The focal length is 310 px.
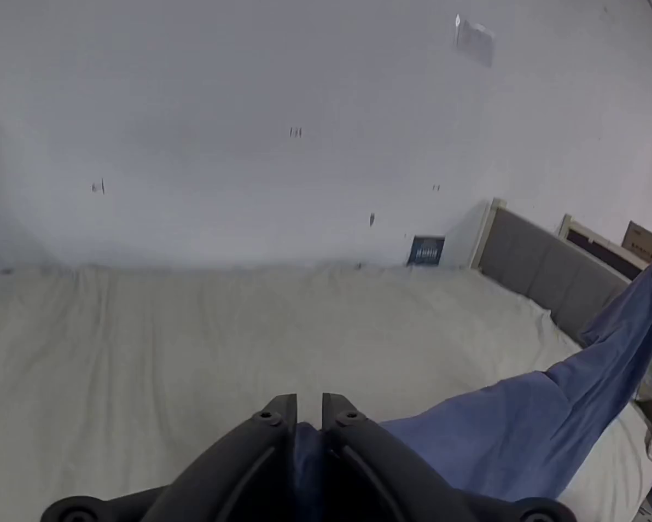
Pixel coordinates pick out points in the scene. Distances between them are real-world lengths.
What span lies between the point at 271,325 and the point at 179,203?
50.1 centimetres

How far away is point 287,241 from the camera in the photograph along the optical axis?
1.10 m

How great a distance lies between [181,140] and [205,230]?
1.011ft

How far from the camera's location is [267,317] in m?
0.80

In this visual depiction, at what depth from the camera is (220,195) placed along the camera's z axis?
3.129 ft

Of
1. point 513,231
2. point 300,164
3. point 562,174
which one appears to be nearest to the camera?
point 300,164

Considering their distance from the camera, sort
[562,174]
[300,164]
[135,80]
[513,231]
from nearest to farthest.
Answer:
[135,80], [300,164], [513,231], [562,174]

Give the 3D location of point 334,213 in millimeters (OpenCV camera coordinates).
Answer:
(31, -171, 1117)

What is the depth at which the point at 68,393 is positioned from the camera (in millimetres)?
430

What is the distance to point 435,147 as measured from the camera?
1.13 m

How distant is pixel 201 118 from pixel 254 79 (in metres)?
0.20

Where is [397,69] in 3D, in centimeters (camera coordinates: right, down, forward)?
(25.8, -66.6, 94.3)

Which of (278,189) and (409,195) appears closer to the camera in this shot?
(278,189)

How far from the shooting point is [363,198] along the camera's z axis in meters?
1.13

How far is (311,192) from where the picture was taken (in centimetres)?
105.1

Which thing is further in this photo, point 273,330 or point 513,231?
point 513,231

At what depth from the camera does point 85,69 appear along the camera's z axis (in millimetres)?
623

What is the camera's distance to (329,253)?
1.18m

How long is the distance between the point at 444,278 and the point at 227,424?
986mm

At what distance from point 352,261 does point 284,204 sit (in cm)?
35.0

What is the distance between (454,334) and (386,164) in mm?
633

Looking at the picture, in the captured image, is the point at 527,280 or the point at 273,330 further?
the point at 527,280

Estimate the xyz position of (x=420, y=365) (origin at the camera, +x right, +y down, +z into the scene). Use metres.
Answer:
(0.238, 0.258, 0.727)
